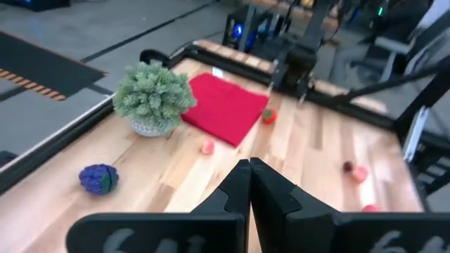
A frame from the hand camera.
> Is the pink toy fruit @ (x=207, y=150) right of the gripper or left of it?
left
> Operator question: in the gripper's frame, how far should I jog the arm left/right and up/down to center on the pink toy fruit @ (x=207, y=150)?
5.4 cm left and 15.0 cm down
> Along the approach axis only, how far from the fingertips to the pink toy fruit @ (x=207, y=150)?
33.8 cm
